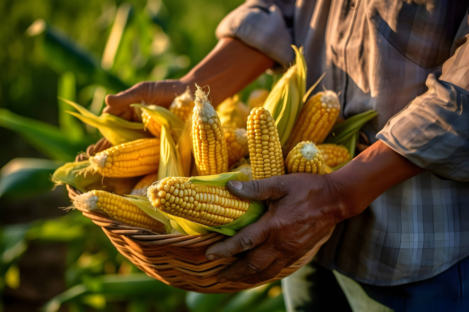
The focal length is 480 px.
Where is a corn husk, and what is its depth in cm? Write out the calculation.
Location: (221, 229)
Edges: (147, 213), (262, 202)
Span in the image = sqrt((262 - 147)**2 + (213 - 202)**2) = 116 px
Real span ~ 17.0 cm
Depth = focal length * real span / span in the image = 480 * 17.0 / 116 = 70.3 cm
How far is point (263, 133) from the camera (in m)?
0.712
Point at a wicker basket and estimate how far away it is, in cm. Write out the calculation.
Location: (173, 249)
Edges: (68, 195), (286, 276)
Span in the image = sqrt((286 - 68)**2 + (276 - 195)**2) = 233 px
Real span ~ 35.0 cm
Depth = focal length * real span / span in the image = 480 * 35.0 / 233 = 72.1 cm
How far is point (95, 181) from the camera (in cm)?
88.0
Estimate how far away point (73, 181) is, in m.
0.845
